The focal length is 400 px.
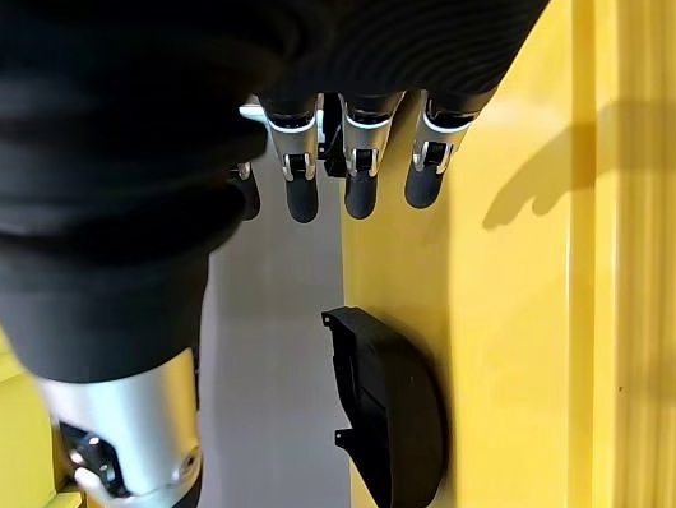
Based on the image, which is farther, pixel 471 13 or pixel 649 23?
pixel 649 23

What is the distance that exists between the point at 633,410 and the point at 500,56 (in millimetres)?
135

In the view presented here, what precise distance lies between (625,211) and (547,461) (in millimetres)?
112

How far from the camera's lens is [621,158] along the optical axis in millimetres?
145

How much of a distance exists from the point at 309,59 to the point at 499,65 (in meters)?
0.042

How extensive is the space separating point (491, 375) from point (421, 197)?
4.64 inches

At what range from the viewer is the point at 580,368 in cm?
15.7

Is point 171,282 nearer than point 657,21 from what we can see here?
Yes

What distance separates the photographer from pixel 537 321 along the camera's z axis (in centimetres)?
17.9

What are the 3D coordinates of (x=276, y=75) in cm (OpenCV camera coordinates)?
(-1.0, -2.8, 6.6)

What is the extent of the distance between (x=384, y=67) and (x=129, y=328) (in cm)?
6.9

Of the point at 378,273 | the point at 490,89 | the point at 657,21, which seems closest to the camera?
the point at 490,89

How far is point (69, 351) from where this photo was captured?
6.8 cm

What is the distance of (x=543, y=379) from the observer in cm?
17.5

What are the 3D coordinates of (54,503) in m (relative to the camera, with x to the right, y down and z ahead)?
(-0.407, 0.358, 0.560)

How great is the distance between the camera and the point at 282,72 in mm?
73

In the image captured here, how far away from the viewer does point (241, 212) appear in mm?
74

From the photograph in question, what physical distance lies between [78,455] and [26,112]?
6.9cm

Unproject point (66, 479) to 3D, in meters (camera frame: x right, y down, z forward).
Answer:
(-0.425, 0.353, 0.616)

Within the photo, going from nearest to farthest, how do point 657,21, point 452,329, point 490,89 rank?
point 490,89, point 657,21, point 452,329

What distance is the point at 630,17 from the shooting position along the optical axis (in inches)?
5.68

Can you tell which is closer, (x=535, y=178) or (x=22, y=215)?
(x=22, y=215)

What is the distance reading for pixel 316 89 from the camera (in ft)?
0.296
